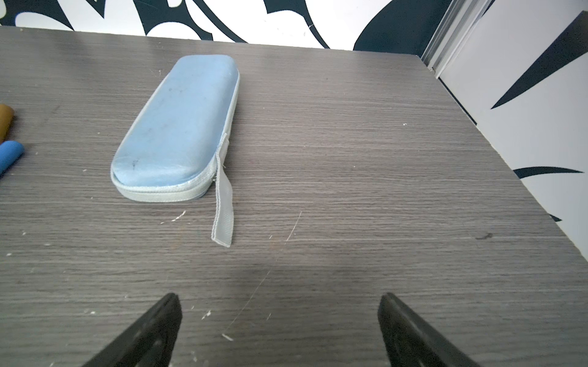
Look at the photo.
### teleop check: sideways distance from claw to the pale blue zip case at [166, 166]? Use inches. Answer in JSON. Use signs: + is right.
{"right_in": -3.1}

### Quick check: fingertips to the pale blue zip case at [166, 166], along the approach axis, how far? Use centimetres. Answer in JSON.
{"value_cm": 7.5}

